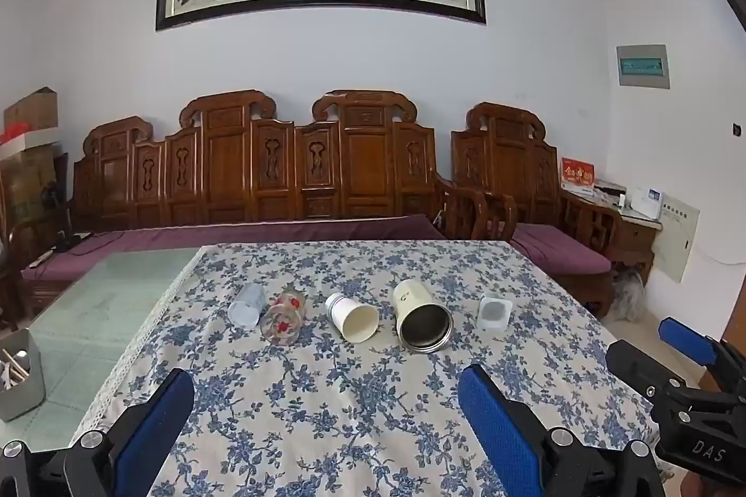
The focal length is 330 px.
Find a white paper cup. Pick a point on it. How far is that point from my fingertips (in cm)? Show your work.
Where the fingertips would meet: pixel (325, 362), depth ≈ 13.1 cm
White paper cup: pixel (353, 319), depth ≈ 52.8 cm
Forward = object depth - fingertip depth = 52.8 - 13.1 = 39.7 cm
Right of the fingertips ≈ 4.6 cm
Down from the fingertips ≈ 3.3 cm
Straight-line distance = √(forward² + right² + down²) = √(39.7² + 4.6² + 3.3²) = 40.1 cm
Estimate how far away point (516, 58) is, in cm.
131.5
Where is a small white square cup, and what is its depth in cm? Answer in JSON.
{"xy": [492, 312], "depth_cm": 55.1}
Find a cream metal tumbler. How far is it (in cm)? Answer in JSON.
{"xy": [421, 318], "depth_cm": 51.8}
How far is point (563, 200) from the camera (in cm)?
145.7
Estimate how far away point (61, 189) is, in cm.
145.5
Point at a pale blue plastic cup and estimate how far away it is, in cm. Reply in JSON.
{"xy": [248, 305], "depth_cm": 58.0}
